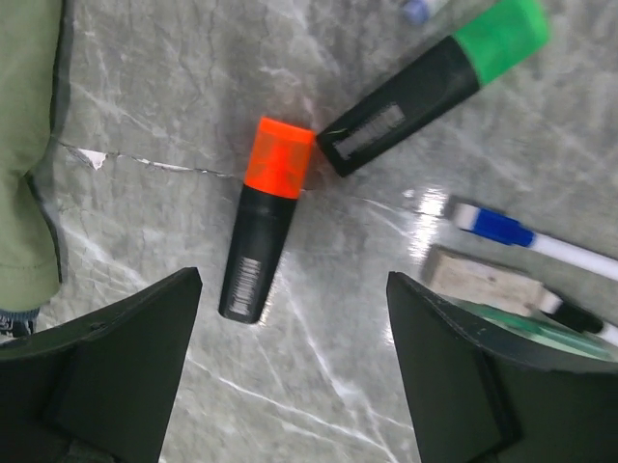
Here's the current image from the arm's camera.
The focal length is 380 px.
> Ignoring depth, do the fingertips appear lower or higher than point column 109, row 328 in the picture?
Higher.
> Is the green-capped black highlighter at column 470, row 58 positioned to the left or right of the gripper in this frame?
Right.
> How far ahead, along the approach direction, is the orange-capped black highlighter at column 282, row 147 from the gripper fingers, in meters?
0.057 m.
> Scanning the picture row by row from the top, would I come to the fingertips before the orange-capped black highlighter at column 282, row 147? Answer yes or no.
No.
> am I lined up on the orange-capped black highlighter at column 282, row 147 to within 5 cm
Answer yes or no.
Yes.
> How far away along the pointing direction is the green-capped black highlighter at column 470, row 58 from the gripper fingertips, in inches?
3.0 in.
